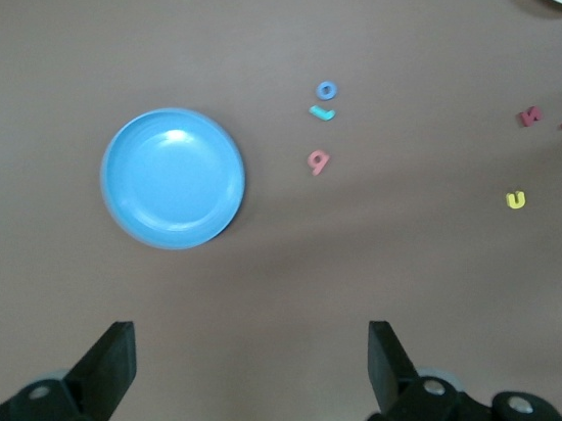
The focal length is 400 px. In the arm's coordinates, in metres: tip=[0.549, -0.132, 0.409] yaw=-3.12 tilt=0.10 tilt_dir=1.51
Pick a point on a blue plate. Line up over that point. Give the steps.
Blue plate: pixel (171, 171)
Spot straight below the gripper: (273, 169)
Gap right in the image ≈ -0.147 m
Gap up in the image ≈ 0.002 m
Image right, in the arm's axes = (cos(yaw), sin(yaw)) = (cos(-3.12), sin(-3.12)) = (-1.000, -0.022)
Image up, in the arm's axes = (-sin(yaw), cos(yaw)) = (0.022, -1.000)
Move = gap right × image right + gap up × image up = -0.147 × (-1.000, -0.022) + 0.002 × (0.022, -1.000) = (0.147, 0.001) m
Goal = tip + move = (0.549, -0.132) + (0.147, 0.001) = (0.696, -0.131) m
Length of the move = √(0.147² + 0.001²) = 0.147 m
Lined up before the move (within 0.02 m)? 0.147 ≥ 0.02, so no
